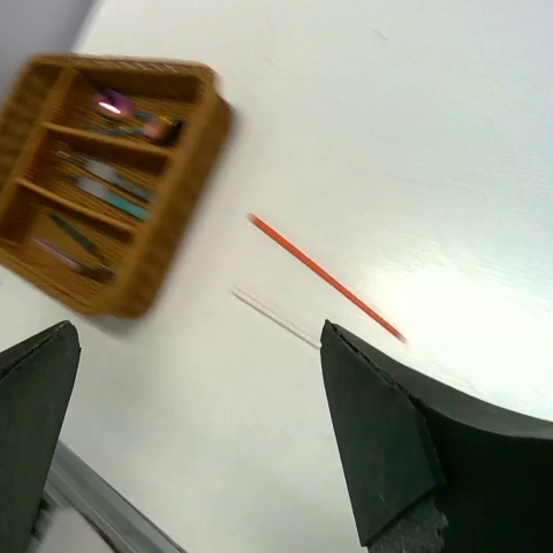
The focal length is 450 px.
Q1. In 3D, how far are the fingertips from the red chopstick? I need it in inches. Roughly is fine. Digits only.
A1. 13

